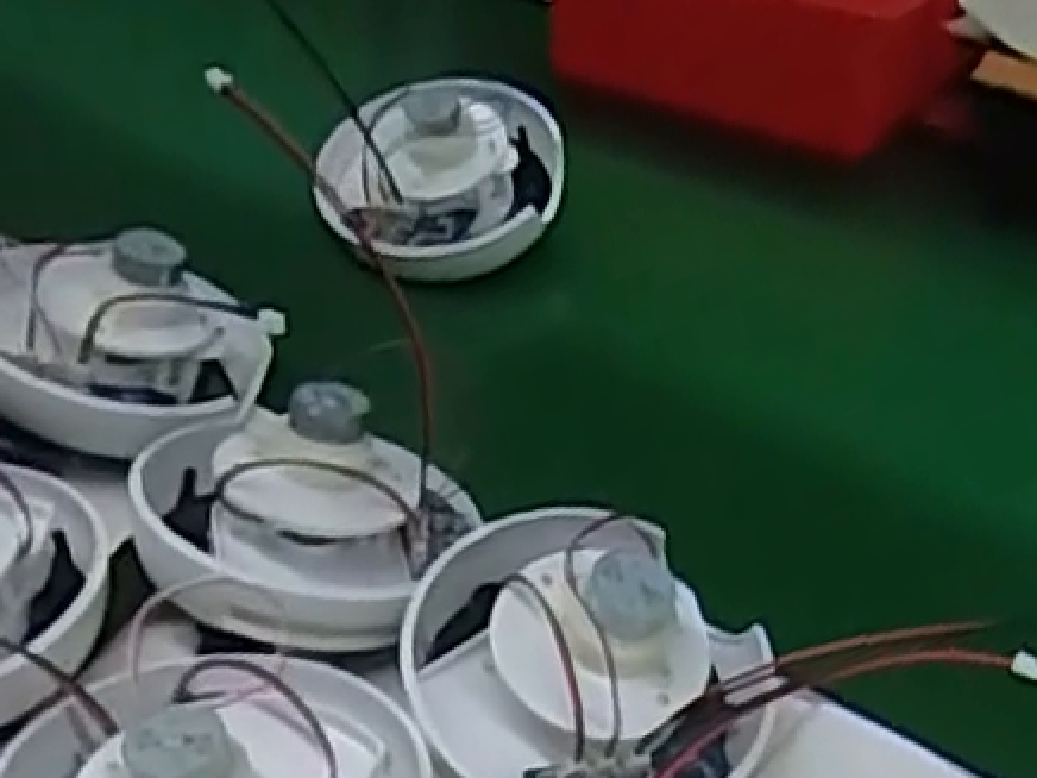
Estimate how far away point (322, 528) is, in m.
0.455
